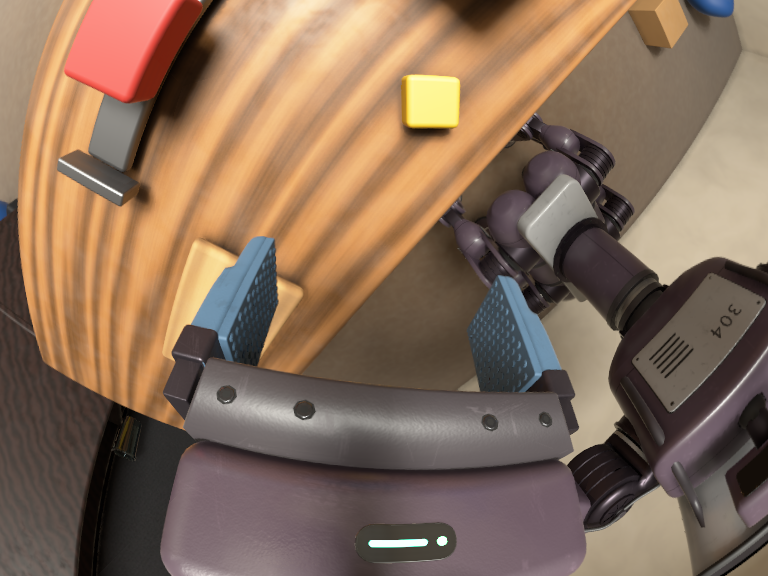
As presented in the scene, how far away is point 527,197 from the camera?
637mm

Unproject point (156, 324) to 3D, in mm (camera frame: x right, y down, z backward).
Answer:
(-329, 53, -342)

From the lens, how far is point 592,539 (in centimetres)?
85.3

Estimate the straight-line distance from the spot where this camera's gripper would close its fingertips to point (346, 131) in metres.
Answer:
0.192

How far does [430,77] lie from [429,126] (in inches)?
1.79

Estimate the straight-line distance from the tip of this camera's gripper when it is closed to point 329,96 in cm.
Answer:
20.4

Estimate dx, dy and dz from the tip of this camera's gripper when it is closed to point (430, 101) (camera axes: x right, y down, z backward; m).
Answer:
(0.040, -0.161, -0.089)

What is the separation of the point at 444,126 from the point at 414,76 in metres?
0.053

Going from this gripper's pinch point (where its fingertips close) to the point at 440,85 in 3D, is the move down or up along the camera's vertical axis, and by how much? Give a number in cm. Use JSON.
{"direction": "up", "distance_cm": 17.4}

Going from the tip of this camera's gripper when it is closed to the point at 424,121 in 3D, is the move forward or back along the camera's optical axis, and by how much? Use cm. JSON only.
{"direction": "forward", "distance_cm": 9.9}

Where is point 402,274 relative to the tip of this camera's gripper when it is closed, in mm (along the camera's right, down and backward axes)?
(85, -62, -1227)

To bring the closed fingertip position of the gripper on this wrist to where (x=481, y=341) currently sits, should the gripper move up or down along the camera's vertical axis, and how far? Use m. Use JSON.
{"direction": "down", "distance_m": 0.024}

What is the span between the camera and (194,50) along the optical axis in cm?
16.8

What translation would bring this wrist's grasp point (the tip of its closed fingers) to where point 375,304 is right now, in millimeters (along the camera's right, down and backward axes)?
(-41, 79, -1310)

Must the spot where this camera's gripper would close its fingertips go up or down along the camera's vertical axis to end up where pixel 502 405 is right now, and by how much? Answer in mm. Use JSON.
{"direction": "down", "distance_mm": 29}

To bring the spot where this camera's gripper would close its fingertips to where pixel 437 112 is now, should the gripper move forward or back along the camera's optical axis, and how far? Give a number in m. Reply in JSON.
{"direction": "forward", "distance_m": 0.095}

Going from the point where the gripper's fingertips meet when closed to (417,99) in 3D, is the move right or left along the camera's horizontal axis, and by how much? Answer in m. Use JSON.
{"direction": "right", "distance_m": 0.029}

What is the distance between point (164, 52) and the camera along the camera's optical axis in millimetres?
123

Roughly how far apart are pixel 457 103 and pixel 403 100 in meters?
0.048

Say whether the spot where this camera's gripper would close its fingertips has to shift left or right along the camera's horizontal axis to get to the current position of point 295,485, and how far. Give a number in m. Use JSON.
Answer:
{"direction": "left", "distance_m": 0.016}
